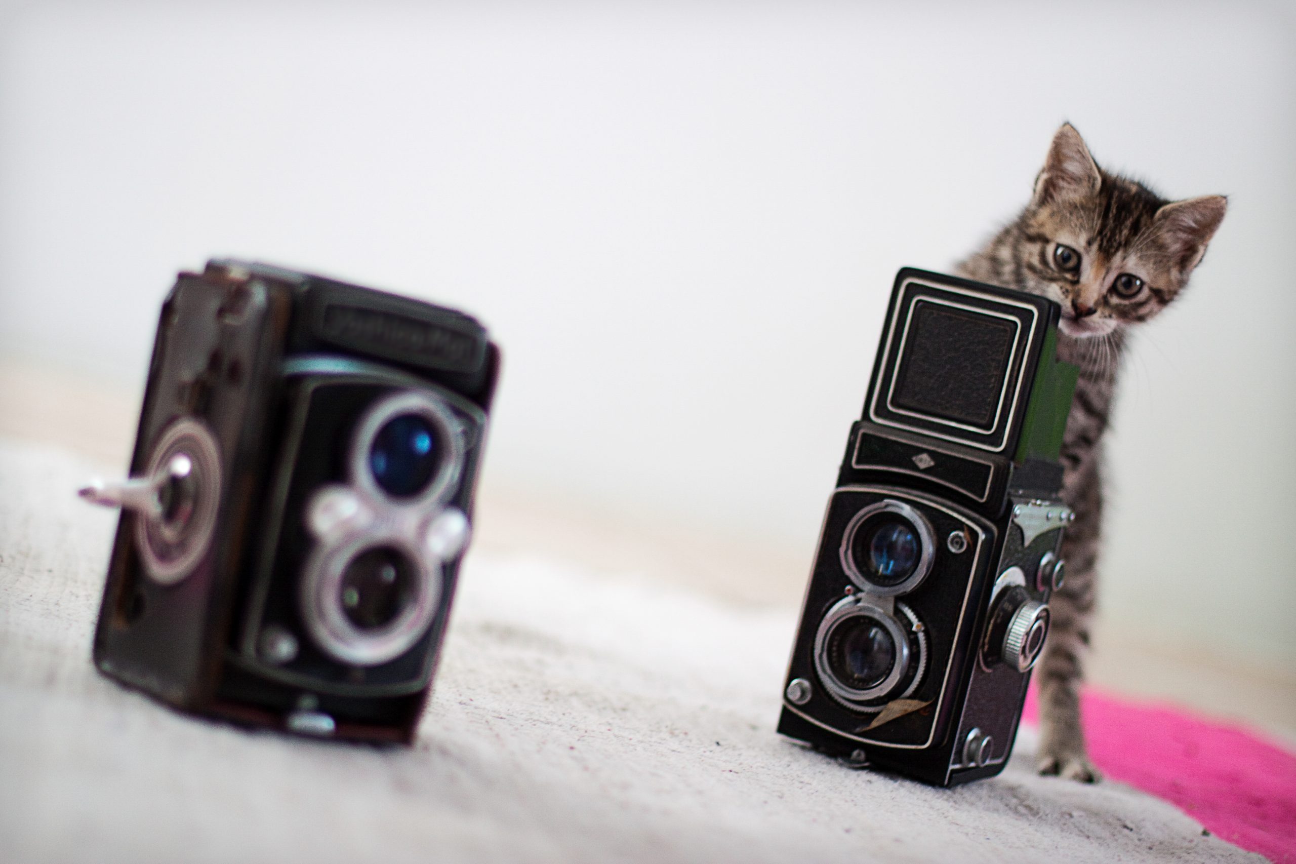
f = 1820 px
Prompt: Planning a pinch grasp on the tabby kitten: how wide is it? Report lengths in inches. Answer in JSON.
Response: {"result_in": 3.4}

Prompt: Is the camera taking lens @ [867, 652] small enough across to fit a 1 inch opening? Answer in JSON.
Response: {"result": false}

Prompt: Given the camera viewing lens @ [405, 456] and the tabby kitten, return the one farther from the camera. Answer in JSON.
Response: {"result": "tabby kitten"}

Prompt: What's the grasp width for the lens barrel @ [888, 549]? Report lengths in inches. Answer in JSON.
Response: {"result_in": 1.5}

